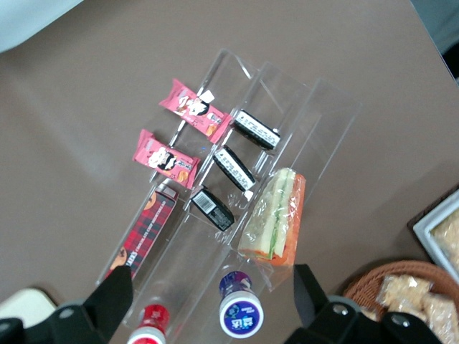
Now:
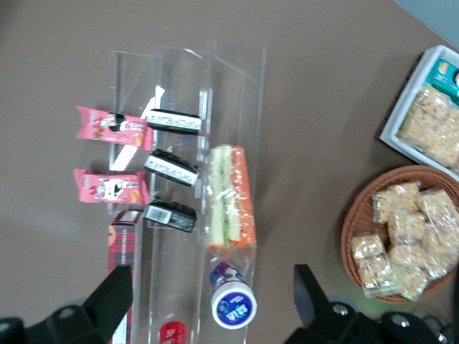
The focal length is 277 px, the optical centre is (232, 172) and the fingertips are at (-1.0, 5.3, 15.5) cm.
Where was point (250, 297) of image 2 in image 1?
[260, 313]
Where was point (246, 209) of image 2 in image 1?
[293, 232]
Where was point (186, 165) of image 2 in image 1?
[247, 170]
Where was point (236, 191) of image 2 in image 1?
[290, 213]
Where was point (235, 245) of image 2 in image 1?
[273, 259]
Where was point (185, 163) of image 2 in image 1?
[247, 169]
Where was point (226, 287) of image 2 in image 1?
[243, 295]
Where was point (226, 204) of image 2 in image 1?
[279, 220]
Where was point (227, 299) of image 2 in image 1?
[240, 306]
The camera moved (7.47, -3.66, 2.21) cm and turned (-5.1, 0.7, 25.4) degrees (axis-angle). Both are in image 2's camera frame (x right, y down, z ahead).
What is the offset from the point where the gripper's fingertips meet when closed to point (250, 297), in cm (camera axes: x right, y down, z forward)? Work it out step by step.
In image 1: (260, 313)
Lens distortion: small
With the camera's turn undone = (260, 313) rotated by (5.1, -0.7, -25.4) degrees = (306, 260)
Disparity in x = 306 - 250 = 56 px
Pixels from centre = 306 - 232 = 74 px
Depth = (focal length * move right - pixels from centre * move ahead) / disparity = (277 * 7.47 - 74 * 2.21) / 56 = (2069.19 - 163.54) / 56 = 1905.65 / 56 = 34.0 cm
Right of the camera = (x - centre x) * depth / focal length = (250 - 232) * 34.0 / 277 = 2.2 cm
Down from the camera = (y - centre y) * depth / focal length = (297 - 172) * 34.0 / 277 = 15.3 cm
From the fingertips = (right, down, depth) - fingertips = (2.2, 15.3, 34.0) - (-1.0, 5.3, 15.5) = (3.2, 10.0, 18.5) cm
Would closing now pinch that exact spot? no
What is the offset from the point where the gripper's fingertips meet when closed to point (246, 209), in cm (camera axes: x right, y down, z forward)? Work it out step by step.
In image 1: (293, 232)
Lens distortion: small
With the camera's turn undone = (293, 232) rotated by (5.1, -0.7, -25.4) degrees = (303, 177)
Disparity in x = 303 - 246 = 57 px
Pixels from centre = 303 - 232 = 71 px
Depth = (focal length * move right - pixels from centre * move ahead) / disparity = (277 * 7.47 - 71 * 2.21) / 57 = (2069.19 - 156.91) / 57 = 1912.28 / 57 = 33.5 cm
Right of the camera = (x - centre x) * depth / focal length = (246 - 232) * 33.5 / 277 = 1.7 cm
Down from the camera = (y - centre y) * depth / focal length = (209 - 172) * 33.5 / 277 = 4.5 cm
From the fingertips = (right, down, depth) - fingertips = (1.7, 4.5, 33.5) - (-1.0, 5.3, 15.5) = (2.7, -0.8, 18.0) cm
Would closing now pinch that exact spot? no
